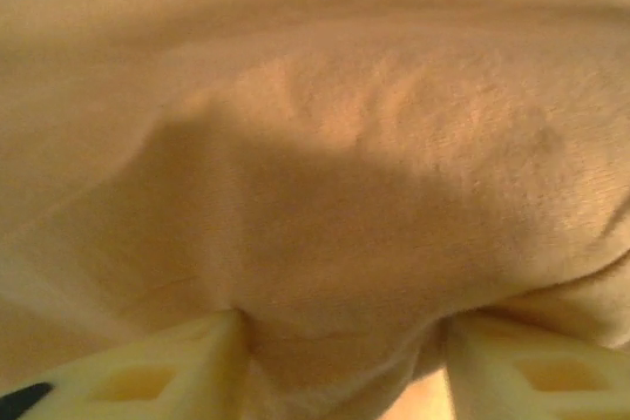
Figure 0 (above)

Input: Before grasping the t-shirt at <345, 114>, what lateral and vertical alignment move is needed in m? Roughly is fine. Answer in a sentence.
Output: For the TCP to aim directly at the t-shirt at <345, 114>, the required in-plane correction is 0.00 m left and 0.05 m up.
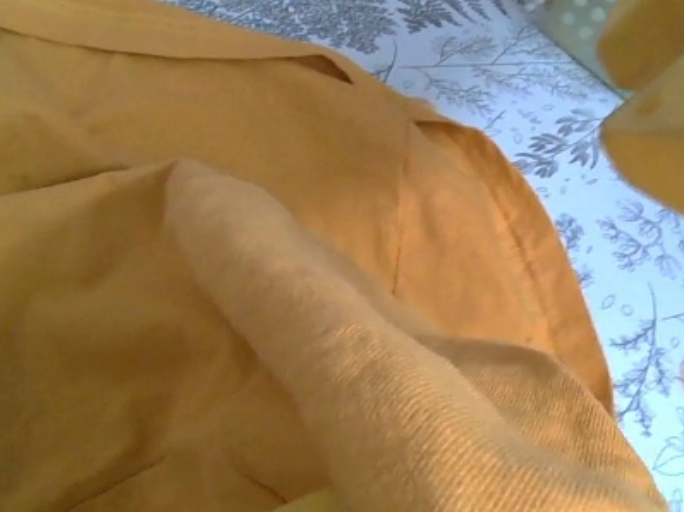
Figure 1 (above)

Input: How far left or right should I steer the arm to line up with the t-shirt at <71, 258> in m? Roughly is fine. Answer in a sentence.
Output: To be in line with the t-shirt at <71, 258>, the fingertips should slide 0.12 m left.
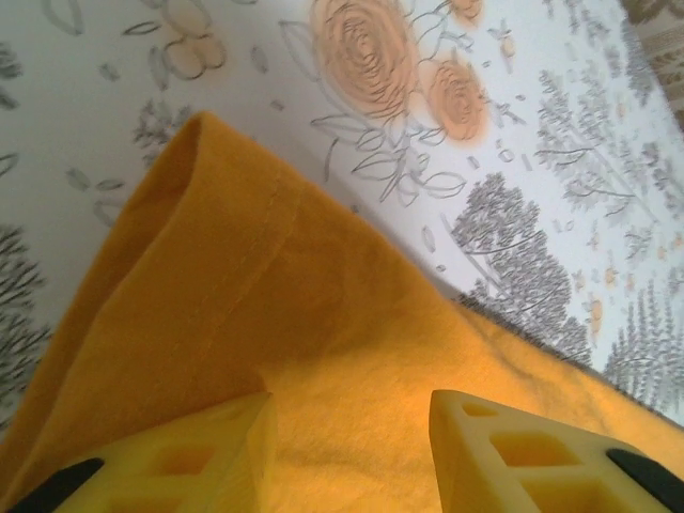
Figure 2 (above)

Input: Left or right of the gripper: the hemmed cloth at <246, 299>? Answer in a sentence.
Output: To center on the hemmed cloth at <246, 299>, the arm must translate left.
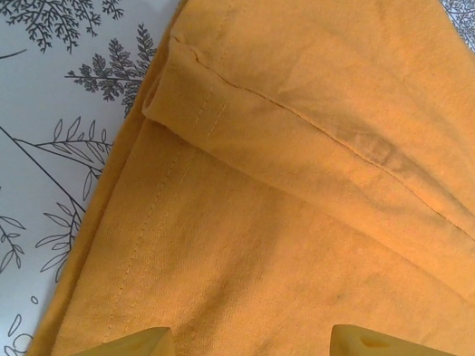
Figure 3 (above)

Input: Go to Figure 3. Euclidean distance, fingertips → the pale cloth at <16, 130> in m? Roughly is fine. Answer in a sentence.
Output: Distance from the claw tips to the pale cloth at <16, 130> is estimated at 0.10 m.
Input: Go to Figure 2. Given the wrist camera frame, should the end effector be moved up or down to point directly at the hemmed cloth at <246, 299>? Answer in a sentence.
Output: To point right at the hemmed cloth at <246, 299>, the image-frame shift for the gripper is up.
